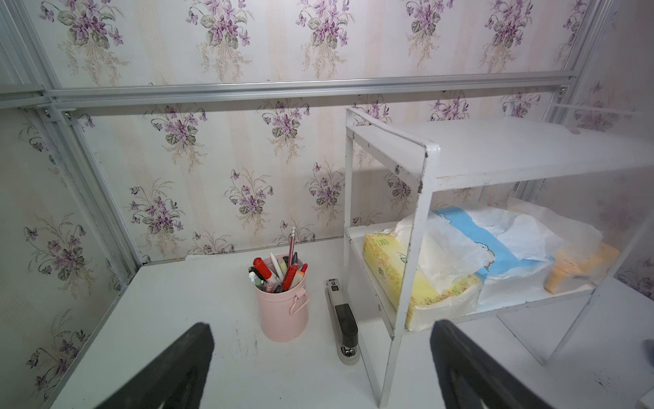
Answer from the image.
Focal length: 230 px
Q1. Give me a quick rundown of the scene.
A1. A white tabletop sits against walls with purple floral wallpaper and metal rails. On it are a pink cup full of pens, a black and silver stapler, and a white metal rack with soft plastic packs on its lower level. Two dark gripper fingers show at the bottom edge.

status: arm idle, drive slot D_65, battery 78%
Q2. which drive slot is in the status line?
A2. D_65

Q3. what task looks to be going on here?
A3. It's not clear from one frame, as the gripper is open over the table and isn't holding anything.

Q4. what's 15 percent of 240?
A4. 36

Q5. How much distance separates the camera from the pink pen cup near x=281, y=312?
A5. 0.381 meters

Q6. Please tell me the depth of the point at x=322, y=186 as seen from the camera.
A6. 0.640 meters

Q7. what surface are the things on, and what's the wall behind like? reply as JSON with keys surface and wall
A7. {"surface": "white tabletop", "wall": "floral wallpaper with purple flowers"}

